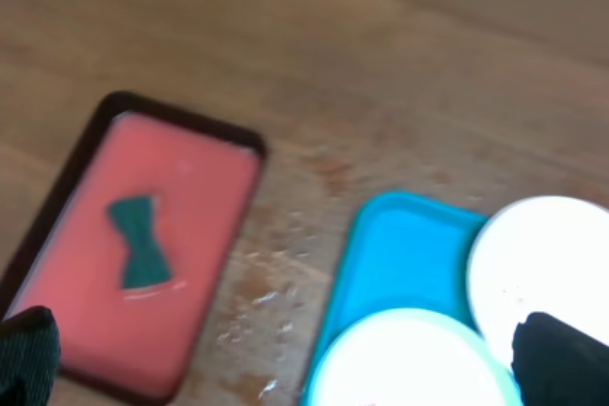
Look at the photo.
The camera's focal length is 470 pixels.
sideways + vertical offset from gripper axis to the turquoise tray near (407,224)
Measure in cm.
Right 12.3 cm / down 19.7 cm.

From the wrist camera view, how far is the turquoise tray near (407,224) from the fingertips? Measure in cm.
41.3 cm.

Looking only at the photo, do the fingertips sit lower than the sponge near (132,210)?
Yes.

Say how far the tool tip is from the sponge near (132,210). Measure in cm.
41.3 cm.

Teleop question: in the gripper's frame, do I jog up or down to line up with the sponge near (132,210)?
Down.

